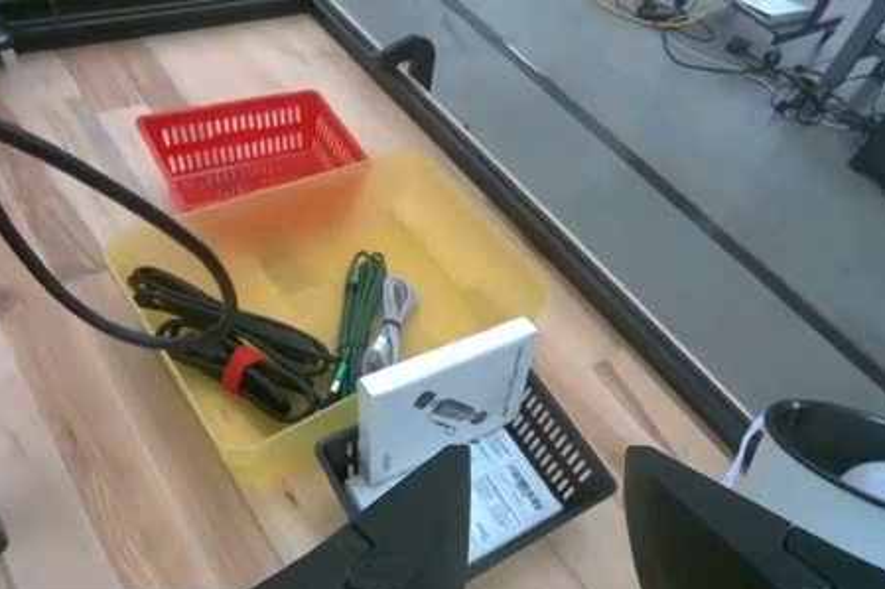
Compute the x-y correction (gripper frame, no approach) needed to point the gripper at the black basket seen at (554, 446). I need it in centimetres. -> Aligning the claw with the black basket seen at (554, 446) in the end effector's frame takes 3.3 centimetres right and 15.3 centimetres down.
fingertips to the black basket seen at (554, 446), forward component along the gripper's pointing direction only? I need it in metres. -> Depth-wise, along the approach, the black basket seen at (554, 446) lies in front of the fingers by 0.291 metres.
